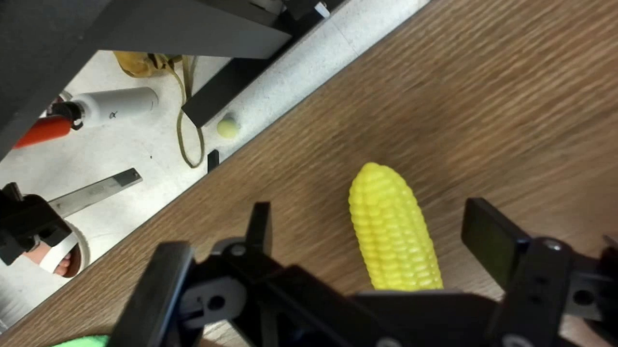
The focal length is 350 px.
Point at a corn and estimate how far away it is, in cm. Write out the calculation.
Position in the image: (396, 242)
Edges: (357, 239), (424, 220)
Size in the image = √((424 - 357)² + (239 - 220)²) = 70 px
Actual size ≈ 3.6 cm
Depth = focal length · actual size / size in the image = 350 · 3.6 / 70 = 18.0 cm
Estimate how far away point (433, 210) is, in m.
0.186
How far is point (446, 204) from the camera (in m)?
0.183
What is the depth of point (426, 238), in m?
0.189
